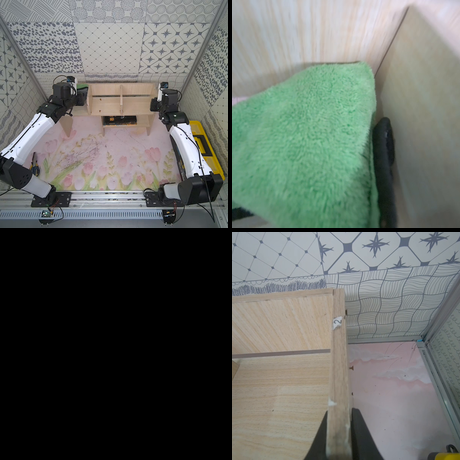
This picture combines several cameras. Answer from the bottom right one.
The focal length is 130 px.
What distance separates the bookshelf located at (279, 400) from the camera in mm? A rough figure will do. Spell it out.
One hundred eighty-two millimetres.
What distance separates the point at (266, 248) from the camera in mm? A rough figure will do. Spell it out.
Three hundred fourteen millimetres.
What distance separates the point at (255, 448) from the camera in mm? A rough figure will do. Spell it out.
One hundred fifty-three millimetres.
What distance separates the point at (335, 253) from the camera in mm? A rough figure will do. Spell it out.
Three hundred twenty-five millimetres.
